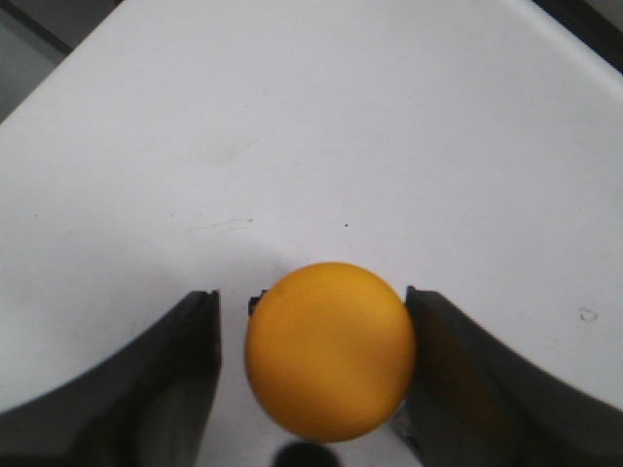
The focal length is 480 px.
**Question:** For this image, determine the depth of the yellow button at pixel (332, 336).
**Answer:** 10.3 cm

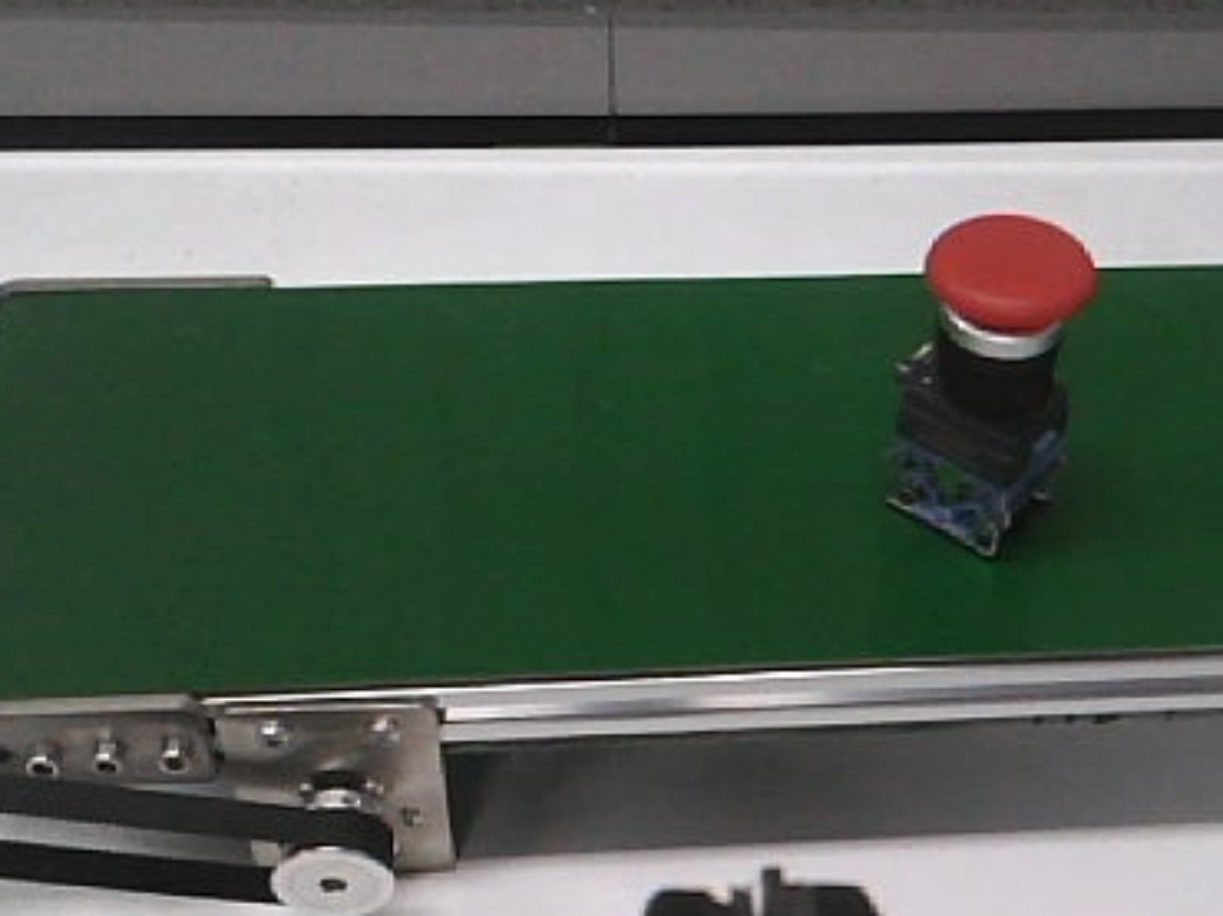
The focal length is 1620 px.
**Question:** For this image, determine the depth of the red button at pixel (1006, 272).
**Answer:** 35.6 cm

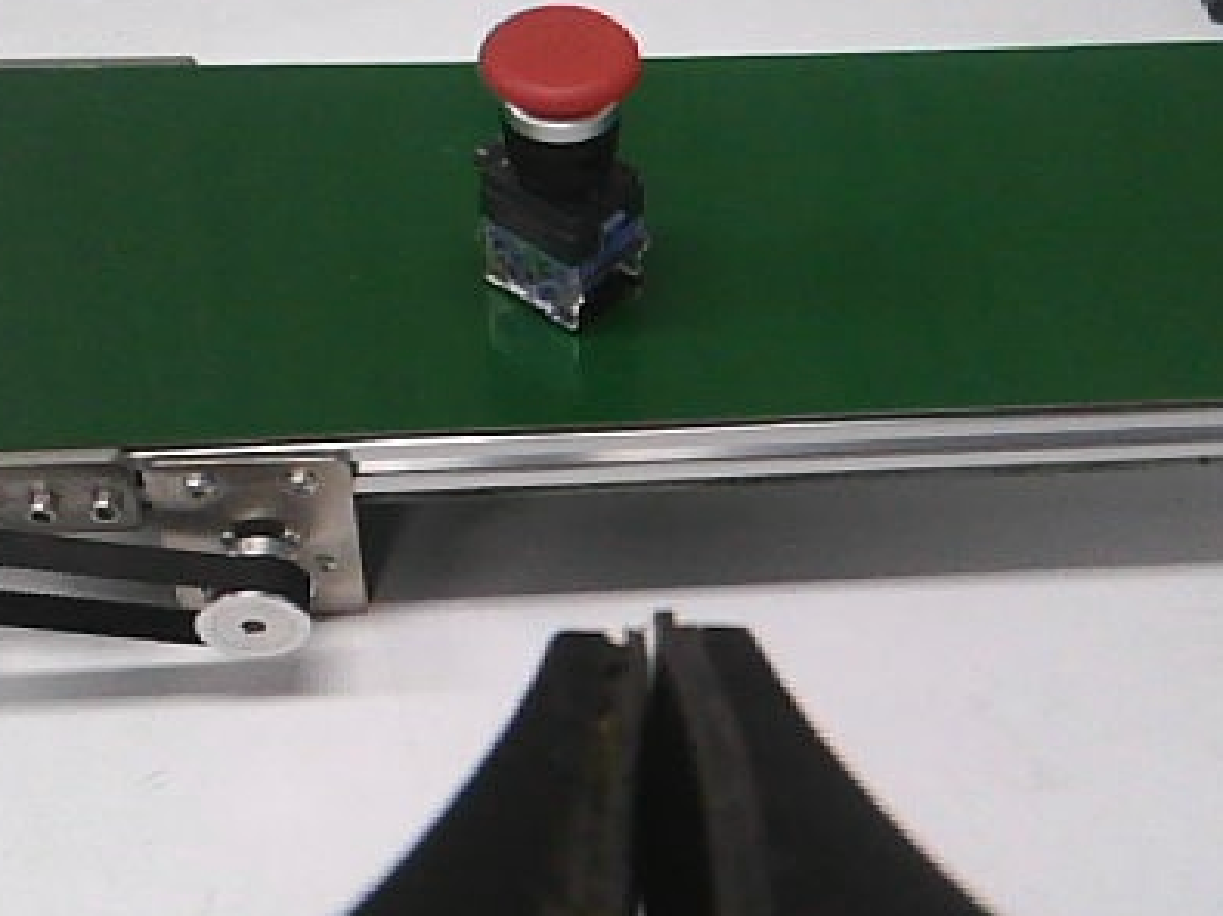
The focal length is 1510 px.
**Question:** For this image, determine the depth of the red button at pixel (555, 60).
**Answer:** 35.1 cm

